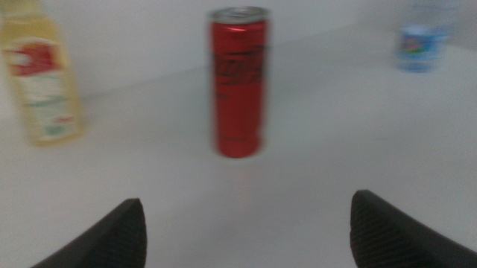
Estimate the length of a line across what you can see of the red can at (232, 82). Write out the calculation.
True size ~ 4.8 cm
Edges: (214, 82), (264, 82)
Size in the image = 264 - 214 = 50 px
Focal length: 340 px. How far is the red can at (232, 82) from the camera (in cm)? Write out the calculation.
Depth = focal length * true size / size in the image = 340 * 4.8 / 50 = 32.6 cm
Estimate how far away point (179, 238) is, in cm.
28.4
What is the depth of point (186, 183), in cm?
34.9
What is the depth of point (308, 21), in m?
0.716
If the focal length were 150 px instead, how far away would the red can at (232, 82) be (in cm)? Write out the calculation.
Depth = focal length * true size / size in the image = 150 * 4.8 / 50 = 14.4 cm
